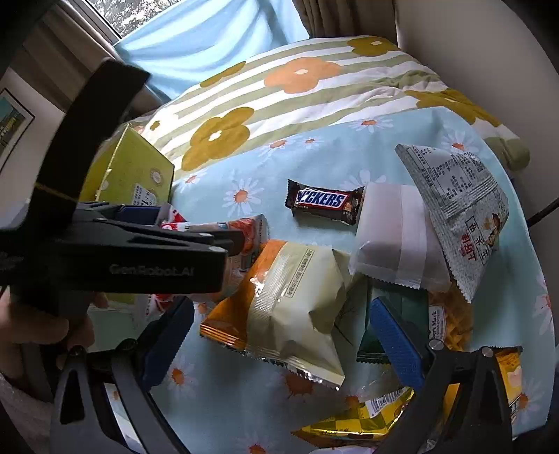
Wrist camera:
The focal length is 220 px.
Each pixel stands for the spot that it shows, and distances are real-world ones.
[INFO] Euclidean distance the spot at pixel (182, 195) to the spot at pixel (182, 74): 1.302 m
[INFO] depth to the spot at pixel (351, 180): 0.210 m
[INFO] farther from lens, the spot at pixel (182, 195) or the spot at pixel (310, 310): the spot at pixel (182, 195)
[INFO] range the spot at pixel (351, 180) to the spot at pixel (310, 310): 0.149 m
